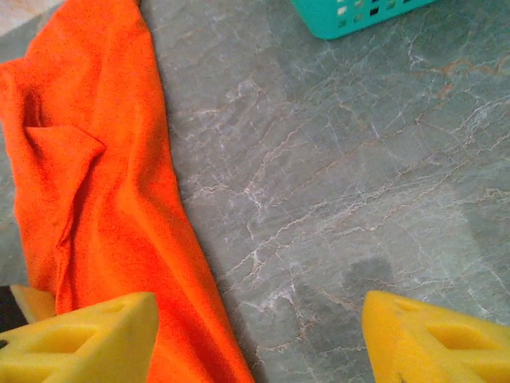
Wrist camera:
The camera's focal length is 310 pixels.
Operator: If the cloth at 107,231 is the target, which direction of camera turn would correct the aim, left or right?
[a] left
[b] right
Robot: a
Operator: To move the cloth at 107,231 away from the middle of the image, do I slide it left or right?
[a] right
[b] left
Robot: b
